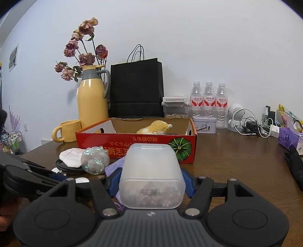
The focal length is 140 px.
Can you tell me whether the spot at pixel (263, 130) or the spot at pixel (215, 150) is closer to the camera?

the spot at pixel (215, 150)

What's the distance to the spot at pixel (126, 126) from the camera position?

56.8 cm

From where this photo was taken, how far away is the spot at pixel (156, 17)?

56.9 cm

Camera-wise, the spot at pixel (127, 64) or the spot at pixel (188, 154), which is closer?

the spot at pixel (188, 154)

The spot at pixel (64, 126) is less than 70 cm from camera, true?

yes

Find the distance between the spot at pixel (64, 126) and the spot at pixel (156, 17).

73.2 cm

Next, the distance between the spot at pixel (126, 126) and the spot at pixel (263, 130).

63.2 cm

